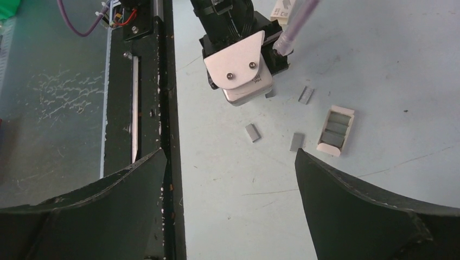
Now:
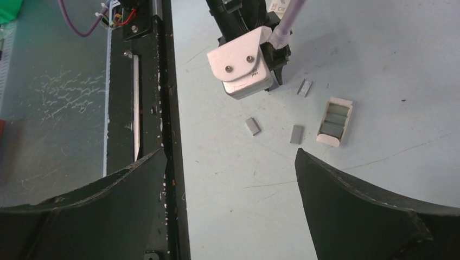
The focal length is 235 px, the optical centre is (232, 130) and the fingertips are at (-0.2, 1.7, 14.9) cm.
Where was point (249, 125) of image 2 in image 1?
[249, 131]
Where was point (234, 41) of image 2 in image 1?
[234, 46]
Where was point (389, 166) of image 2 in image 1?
[390, 177]
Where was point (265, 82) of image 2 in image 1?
[268, 88]
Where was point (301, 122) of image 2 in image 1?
[301, 130]
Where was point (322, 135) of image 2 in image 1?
[323, 144]
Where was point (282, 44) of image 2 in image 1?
[288, 50]
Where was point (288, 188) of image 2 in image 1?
[287, 196]
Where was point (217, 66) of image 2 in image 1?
[217, 73]
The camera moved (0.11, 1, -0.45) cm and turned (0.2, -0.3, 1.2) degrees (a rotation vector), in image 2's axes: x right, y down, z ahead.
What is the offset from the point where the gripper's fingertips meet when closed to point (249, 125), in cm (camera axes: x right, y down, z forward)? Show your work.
Match in image 1: (249, 131)
Lens distortion: small
With the camera's turn undone = (249, 131) rotated by (-0.2, 0.3, -1.2) degrees = (250, 131)
Disparity in y = 131 - 125 = 6 px, too small to triangulate
Depth ≈ 35.5 cm
Right of the camera = (x - centre x) × depth / focal length = (249 - 232) × 35.5 / 235 = 2.6 cm
Down from the camera = (y - centre y) × depth / focal length = (125 - 130) × 35.5 / 235 = -0.8 cm
From the fingertips = (right, down, depth) - fingertips = (2.6, -0.8, 35.5) - (-0.2, 1.7, 14.9) = (2.8, -2.5, 20.6) cm
Between the fingers? no
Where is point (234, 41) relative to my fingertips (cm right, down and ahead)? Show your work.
Match in image 1: (234, 46)
Lens distortion: small
With the camera's turn undone = (234, 46) rotated by (-0.2, 0.3, -1.2) degrees = (233, 47)
Disparity in y = 47 - 41 = 6 px, too small to triangulate
Depth ≈ 19.7 cm
Right of the camera = (x - centre x) × depth / focal length = (234 - 232) × 19.7 / 235 = 0.2 cm
Down from the camera = (y - centre y) × depth / focal length = (41 - 130) × 19.7 / 235 = -7.5 cm
From the fingertips = (right, down, depth) - fingertips = (0.2, -7.5, 19.7) - (-0.2, 1.7, 14.9) = (0.4, -9.2, 4.8) cm
Between the fingers? no
